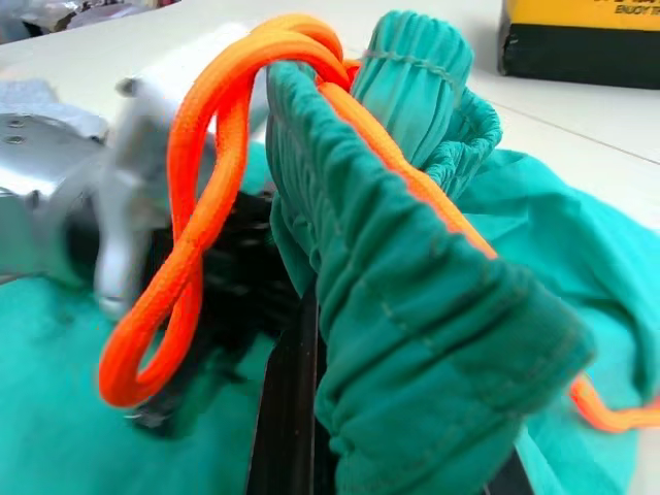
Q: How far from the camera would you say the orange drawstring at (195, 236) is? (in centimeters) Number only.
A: 7.3
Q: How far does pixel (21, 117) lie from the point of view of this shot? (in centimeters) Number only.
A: 15.8
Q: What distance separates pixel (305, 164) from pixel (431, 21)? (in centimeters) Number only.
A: 4.1
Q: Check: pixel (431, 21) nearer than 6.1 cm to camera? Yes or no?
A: No.
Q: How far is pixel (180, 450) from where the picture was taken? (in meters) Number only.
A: 0.131
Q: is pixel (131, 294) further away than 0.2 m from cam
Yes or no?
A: No.
